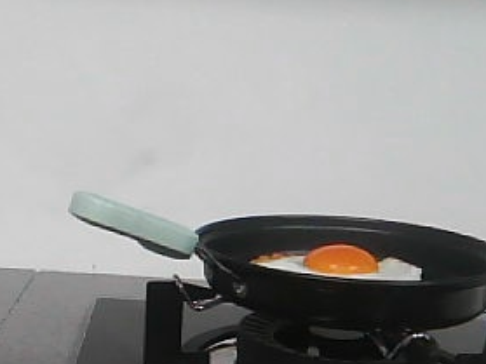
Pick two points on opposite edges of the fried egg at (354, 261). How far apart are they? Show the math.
Actual size: about 8.5 cm
Edge pixels: (264, 255), (415, 266)
Apparent size = sqrt((415 - 264)^2 + (266 - 255)^2) = 151 px
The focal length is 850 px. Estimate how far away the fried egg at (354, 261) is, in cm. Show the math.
Depth = focal length * actual size / apparent size = 850 * 8.5 / 151 = 47.8 cm
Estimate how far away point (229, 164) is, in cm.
72.7
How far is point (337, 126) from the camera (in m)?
0.718
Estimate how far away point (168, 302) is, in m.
0.447
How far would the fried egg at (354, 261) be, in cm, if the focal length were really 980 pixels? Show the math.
Depth = focal length * actual size / apparent size = 980 * 8.5 / 151 = 55.2 cm
